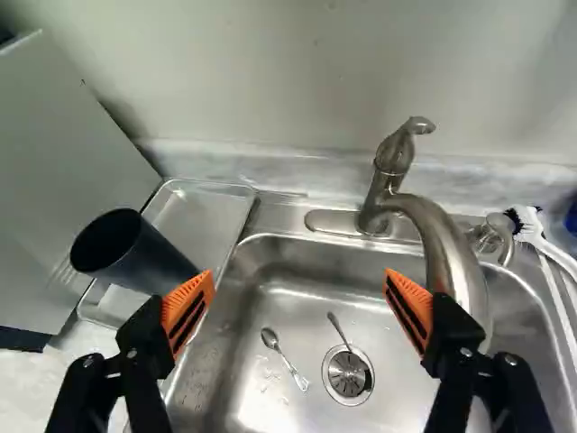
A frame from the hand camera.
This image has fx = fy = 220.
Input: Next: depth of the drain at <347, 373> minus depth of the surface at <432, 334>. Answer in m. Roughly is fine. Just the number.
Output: 0.37
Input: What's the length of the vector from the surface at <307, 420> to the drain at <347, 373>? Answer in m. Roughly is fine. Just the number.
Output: 0.12
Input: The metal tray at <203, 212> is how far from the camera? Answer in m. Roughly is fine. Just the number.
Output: 0.48
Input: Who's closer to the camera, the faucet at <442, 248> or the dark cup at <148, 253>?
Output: faucet
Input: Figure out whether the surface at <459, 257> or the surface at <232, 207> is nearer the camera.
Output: surface at <459, 257>
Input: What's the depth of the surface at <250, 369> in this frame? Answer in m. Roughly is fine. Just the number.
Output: 0.49
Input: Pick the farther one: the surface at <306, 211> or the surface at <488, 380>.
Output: surface at <306, 211>
